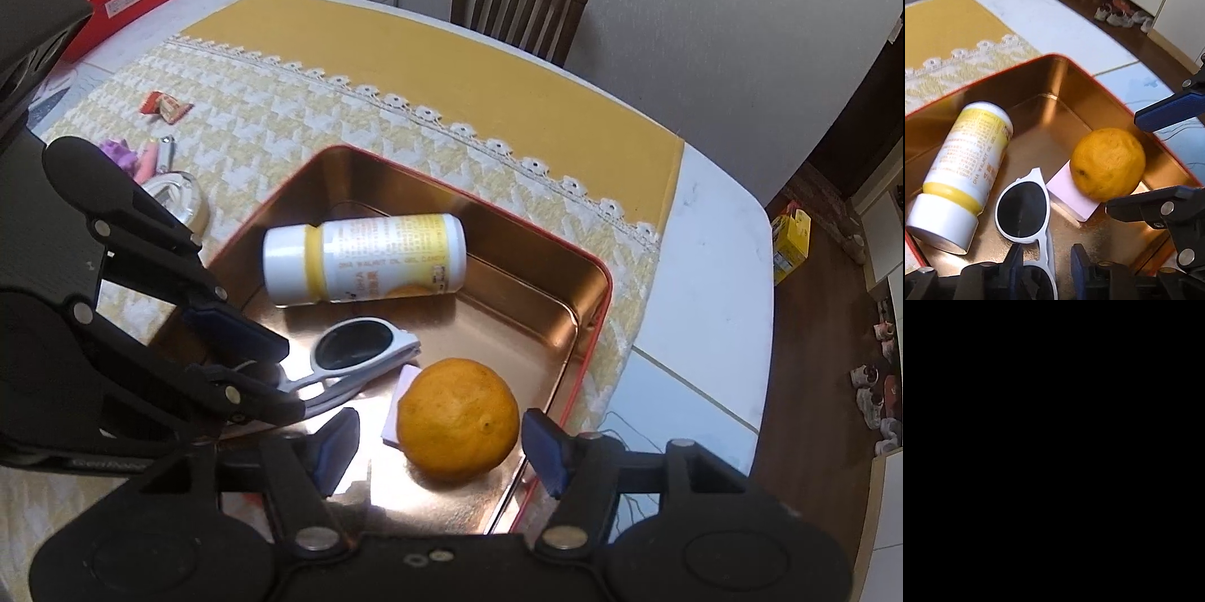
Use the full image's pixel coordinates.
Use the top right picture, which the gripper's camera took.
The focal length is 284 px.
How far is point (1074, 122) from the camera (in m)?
0.262
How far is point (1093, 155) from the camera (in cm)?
18.1
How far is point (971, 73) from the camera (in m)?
0.282
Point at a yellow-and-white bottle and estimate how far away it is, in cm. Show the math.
Location: (964, 173)
Edge pixels: (932, 164), (992, 187)
Span in the image = sqrt((992 - 932)^2 + (187 - 164)^2) = 64 px
Real span ≈ 4.2 cm
Distance from the camera = focal length * real span / span in the image = 284 * 4.2 / 64 = 18.6 cm
